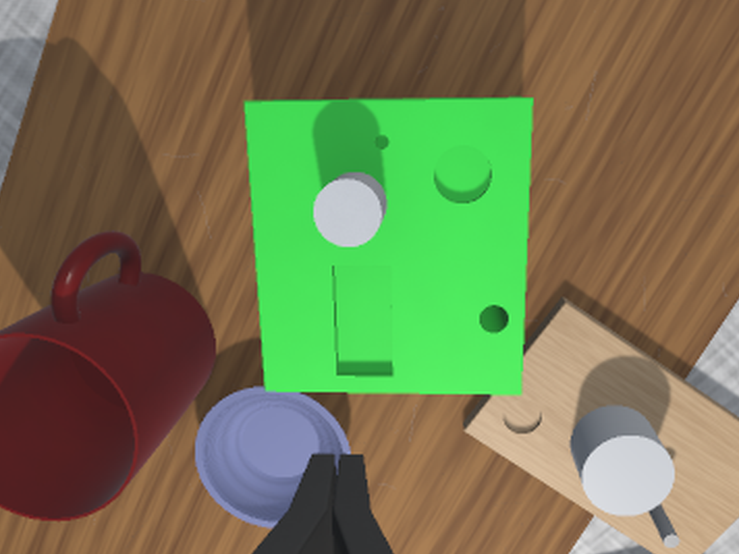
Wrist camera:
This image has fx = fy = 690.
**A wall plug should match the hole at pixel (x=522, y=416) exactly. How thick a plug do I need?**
2.0 cm

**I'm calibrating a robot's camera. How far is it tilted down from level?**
74 degrees

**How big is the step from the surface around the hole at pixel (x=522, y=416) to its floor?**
0.3 cm

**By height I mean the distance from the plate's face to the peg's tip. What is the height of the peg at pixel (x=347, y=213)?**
2.4 cm

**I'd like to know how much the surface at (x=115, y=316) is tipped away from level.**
89 degrees

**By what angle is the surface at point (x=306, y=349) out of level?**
0 degrees

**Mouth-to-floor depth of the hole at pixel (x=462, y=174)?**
0.4 cm

